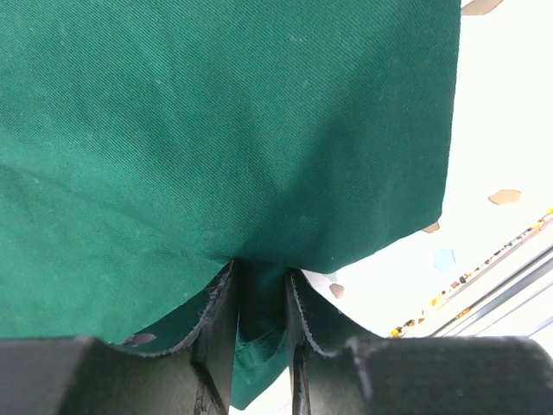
Operator: i need the depth for the spot at pixel column 281, row 233
[cm]
Robot: 11.9 cm.
Operator: i need the depth for the spot at pixel column 99, row 225
[cm]
Robot: 15.0 cm.
Operator: i need the depth for the spot at pixel column 273, row 56
[cm]
Robot: 9.6 cm.
Operator: i need the depth for the spot at pixel column 280, row 131
[cm]
Robot: 10.4 cm.
Operator: i need the depth for the spot at pixel column 47, row 178
[cm]
Robot: 12.6 cm.
Operator: i need the depth for the spot at pixel column 390, row 131
[cm]
Robot: 11.0 cm.
Operator: Distance from camera to the spot at pixel column 397, row 259: does it exceed 40 cm? Yes or no?
Robot: No.
Operator: How long would a straight line from the spot at pixel column 280, row 131 to the spot at pixel column 273, row 56 be (cm)?
Robot: 2.2 cm.
